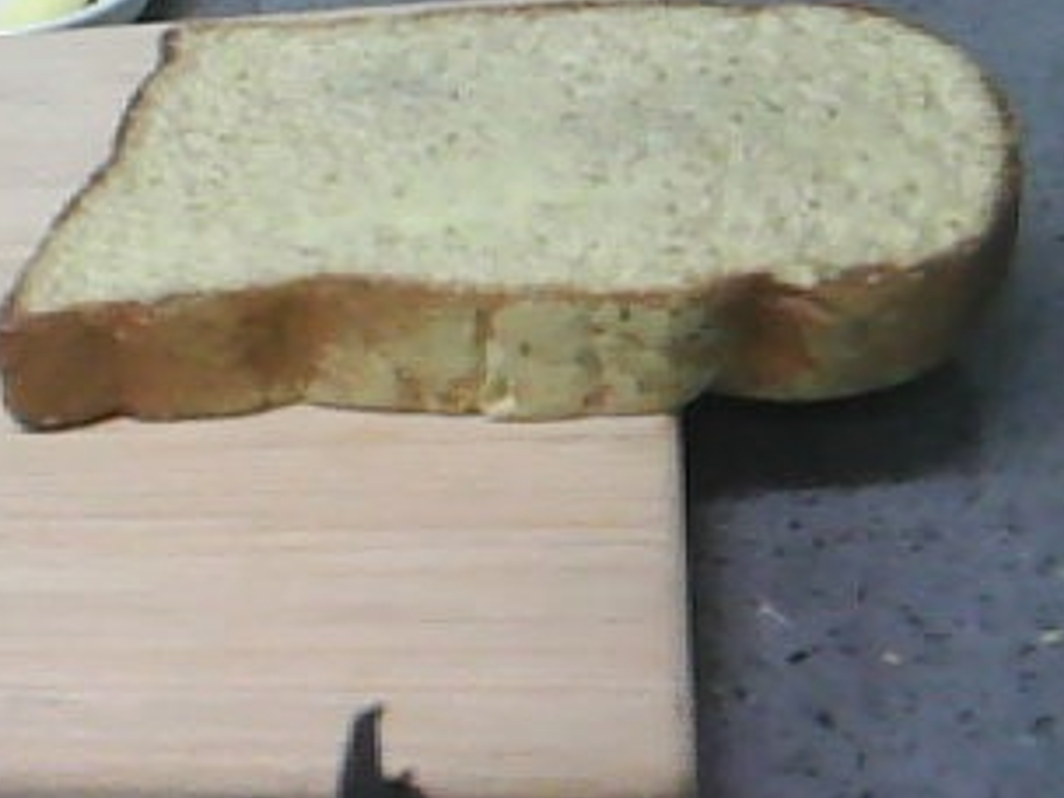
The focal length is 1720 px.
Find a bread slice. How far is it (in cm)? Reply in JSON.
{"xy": [544, 208], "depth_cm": 25.0}
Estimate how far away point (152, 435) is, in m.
0.25
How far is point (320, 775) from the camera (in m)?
0.18
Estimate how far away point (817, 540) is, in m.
0.23
